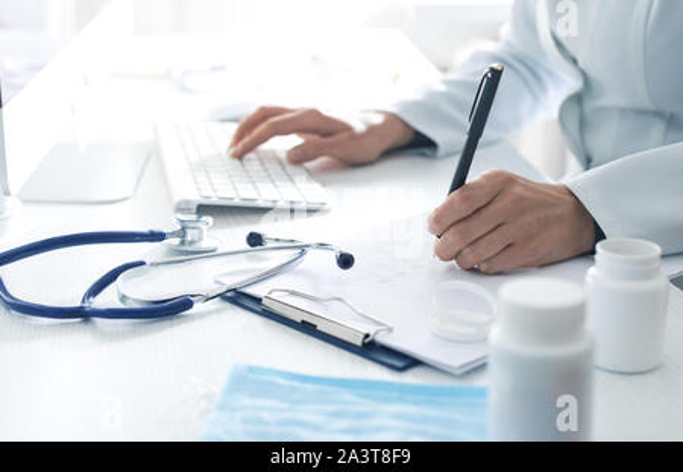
the clipboard vs the computer keyboard nearer ... clipboard
closer to camera (the black pen seen at 477,123 vs the white pill bottle seen at 541,363) ... white pill bottle
closer to camera (the blue surgical mask vs point 668,125) ... blue surgical mask
dist the computer keyboard seen at 243,172 to the clipboard seen at 325,336 (centimetres) ... 36.1
